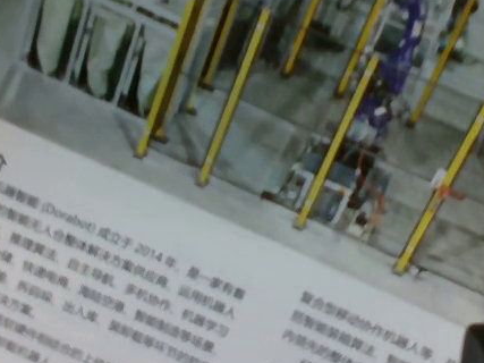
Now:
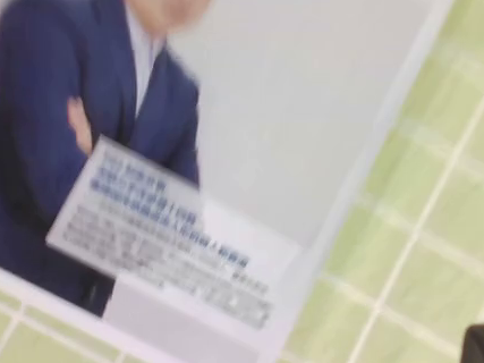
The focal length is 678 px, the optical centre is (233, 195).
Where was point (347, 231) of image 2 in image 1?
out of view
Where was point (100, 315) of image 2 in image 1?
out of view
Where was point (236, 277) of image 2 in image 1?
out of view
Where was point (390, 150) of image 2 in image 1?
out of view
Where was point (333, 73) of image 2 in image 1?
out of view
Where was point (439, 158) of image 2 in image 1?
out of view
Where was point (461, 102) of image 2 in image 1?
out of view
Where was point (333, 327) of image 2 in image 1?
out of view
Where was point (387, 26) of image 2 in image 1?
out of view
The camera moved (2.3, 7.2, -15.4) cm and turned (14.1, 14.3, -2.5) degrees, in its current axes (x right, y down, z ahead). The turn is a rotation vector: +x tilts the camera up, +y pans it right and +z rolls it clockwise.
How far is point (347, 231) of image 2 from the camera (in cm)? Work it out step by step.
Match in image 1: out of view, so can't triangulate
Estimated depth ~ 32.5 cm
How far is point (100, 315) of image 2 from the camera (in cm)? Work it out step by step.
Match in image 1: out of view, so can't triangulate
Estimated depth ~ 30.3 cm
